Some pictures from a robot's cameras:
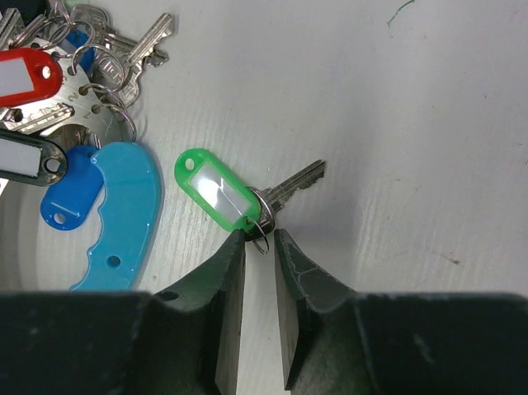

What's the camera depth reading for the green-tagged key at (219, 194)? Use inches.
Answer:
Approximately 6 inches.
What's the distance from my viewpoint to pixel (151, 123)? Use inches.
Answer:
Somewhere near 6 inches.
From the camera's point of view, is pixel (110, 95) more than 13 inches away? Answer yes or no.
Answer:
No
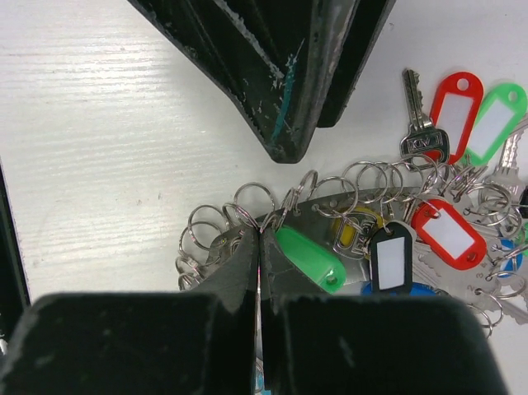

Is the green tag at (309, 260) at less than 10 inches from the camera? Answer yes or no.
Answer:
Yes
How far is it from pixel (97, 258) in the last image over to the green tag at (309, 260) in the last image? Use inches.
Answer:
About 4 inches apart.
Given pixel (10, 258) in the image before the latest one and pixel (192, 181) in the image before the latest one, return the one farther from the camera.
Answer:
Pixel (10, 258) in the image before the latest one is the more distant one.
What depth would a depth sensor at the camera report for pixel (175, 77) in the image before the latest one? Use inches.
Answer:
The camera is 6 inches from pixel (175, 77) in the image before the latest one.
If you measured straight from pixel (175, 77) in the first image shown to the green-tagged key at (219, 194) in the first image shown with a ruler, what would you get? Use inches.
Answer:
I'd say 2 inches.
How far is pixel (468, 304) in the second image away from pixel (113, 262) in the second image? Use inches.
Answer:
8 inches or so.
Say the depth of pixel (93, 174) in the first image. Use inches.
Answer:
The camera is 6 inches from pixel (93, 174) in the first image.
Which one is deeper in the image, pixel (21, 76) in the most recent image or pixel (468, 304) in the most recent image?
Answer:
Farther: pixel (468, 304) in the most recent image
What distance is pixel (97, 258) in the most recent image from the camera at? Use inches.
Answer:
I'd say 6 inches.
